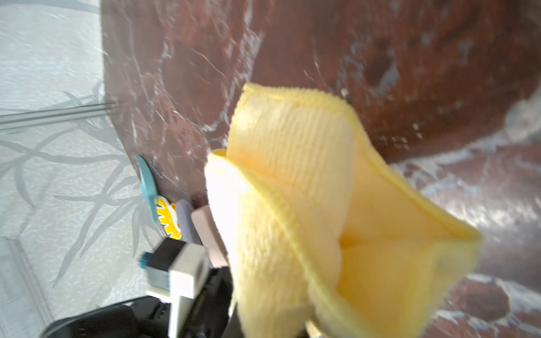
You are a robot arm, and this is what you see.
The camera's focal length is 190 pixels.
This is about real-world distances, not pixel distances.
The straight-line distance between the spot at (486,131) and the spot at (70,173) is 940 millimeters.
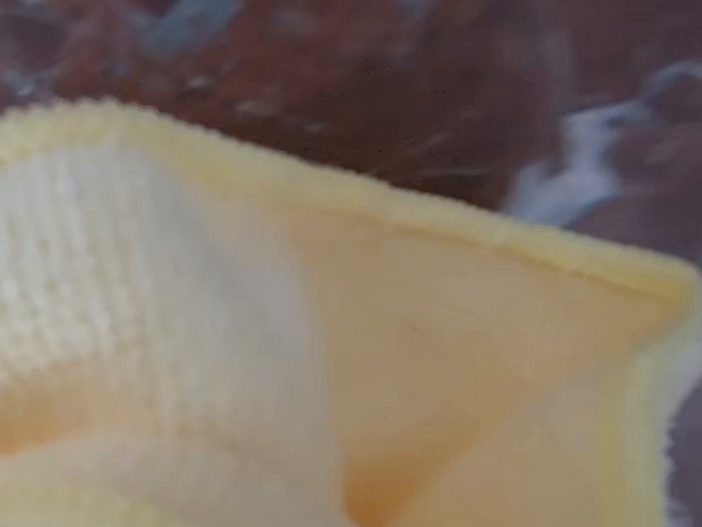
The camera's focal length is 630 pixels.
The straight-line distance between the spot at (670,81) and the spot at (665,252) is 25 millimeters.
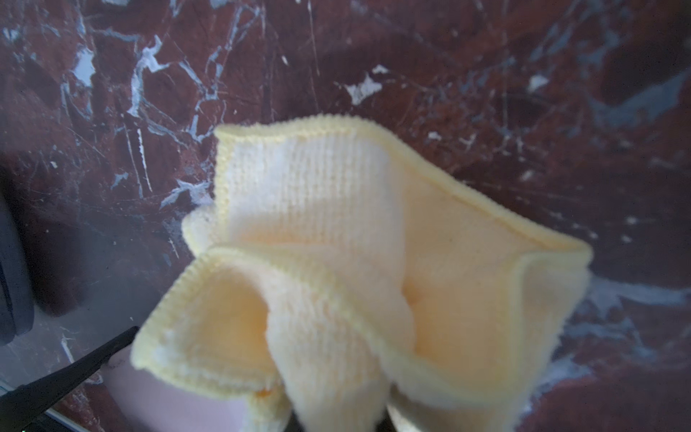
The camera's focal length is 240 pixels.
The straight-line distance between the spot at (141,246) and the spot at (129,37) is 109 millimeters.
